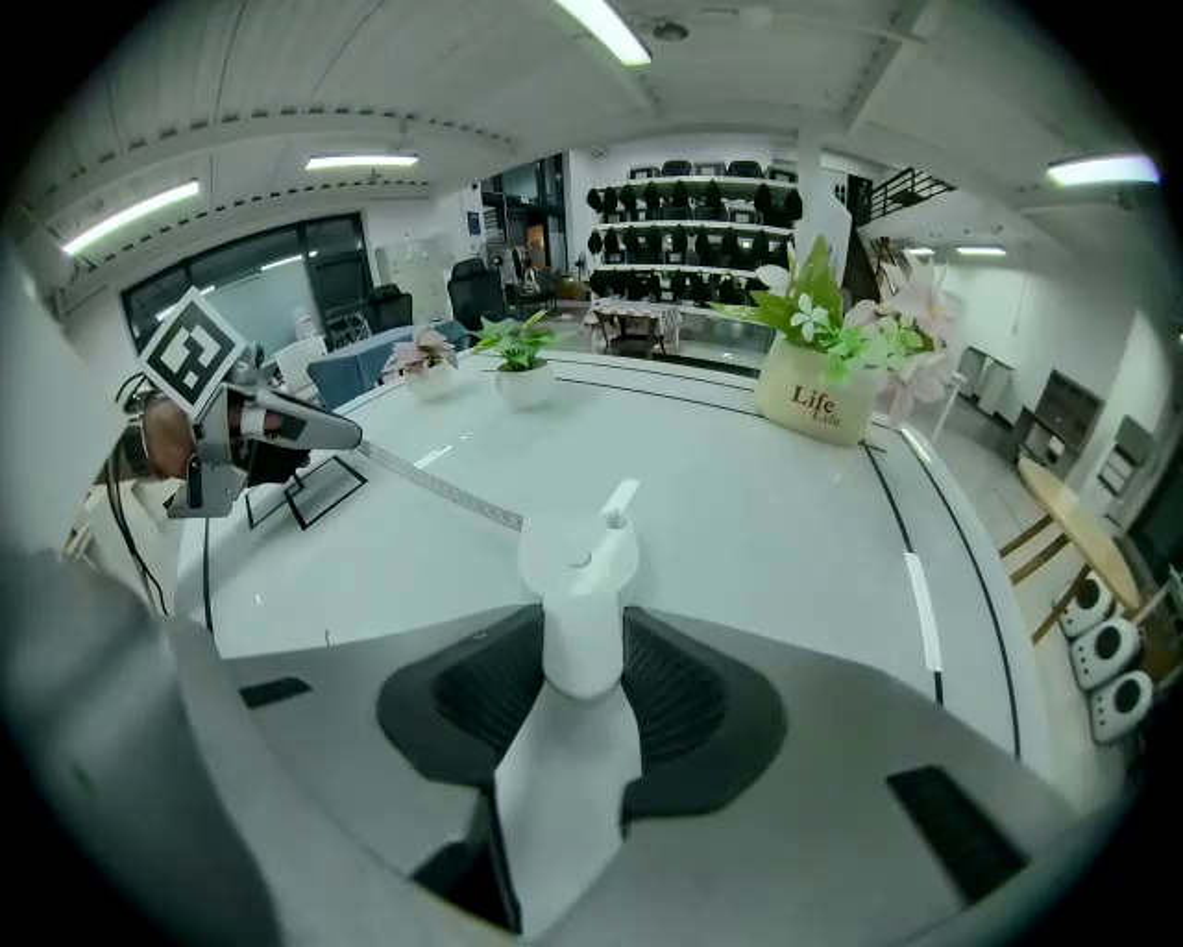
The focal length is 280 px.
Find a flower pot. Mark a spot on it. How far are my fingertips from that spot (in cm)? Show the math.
Where the fingertips would meet: at (571, 600), depth ≈ 10.7 cm
Flower pot: at (524, 389), depth ≈ 26.3 cm
Forward = object depth − fingertip depth = 26.3 − 10.7 = 15.6 cm
Right of the fingertips ≈ -5.6 cm
Down from the fingertips ≈ -13.2 cm
Distance = √(forward² + right² + down²) = √(15.6² + (-5.6)² + (-13.2)²) = 21.2 cm
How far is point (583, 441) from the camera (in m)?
0.237
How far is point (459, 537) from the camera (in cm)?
15.8
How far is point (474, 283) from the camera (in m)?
1.989
